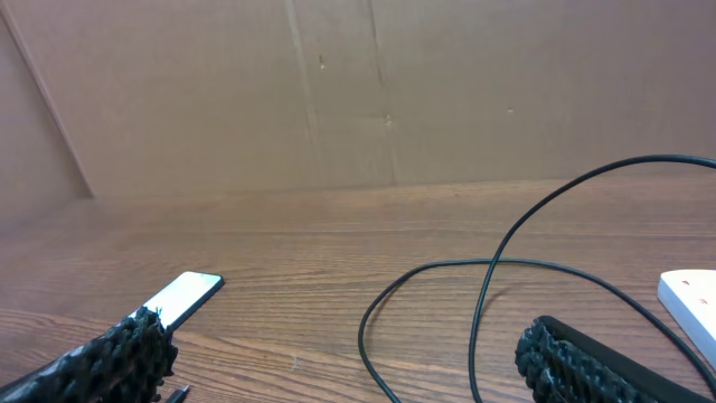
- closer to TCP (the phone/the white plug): the white plug
